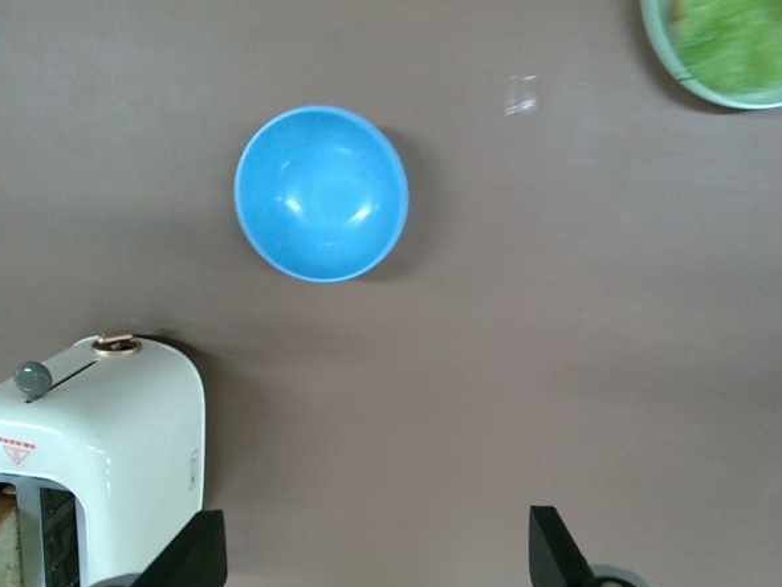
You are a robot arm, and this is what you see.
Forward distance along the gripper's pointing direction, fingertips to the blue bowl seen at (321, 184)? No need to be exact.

Roughly 30 centimetres ahead of the tips.

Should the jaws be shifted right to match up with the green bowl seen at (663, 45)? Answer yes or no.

yes

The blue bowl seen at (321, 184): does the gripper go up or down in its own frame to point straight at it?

In the gripper's frame, pointing straight at the blue bowl seen at (321, 184) requires the gripper to move up.

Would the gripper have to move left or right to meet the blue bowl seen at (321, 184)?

The blue bowl seen at (321, 184)? left.

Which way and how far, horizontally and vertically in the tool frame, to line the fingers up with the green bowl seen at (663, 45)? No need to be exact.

Go 20 centimetres to the right and 26 centimetres up.

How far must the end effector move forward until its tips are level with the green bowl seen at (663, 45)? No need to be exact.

Estimated 25 centimetres.

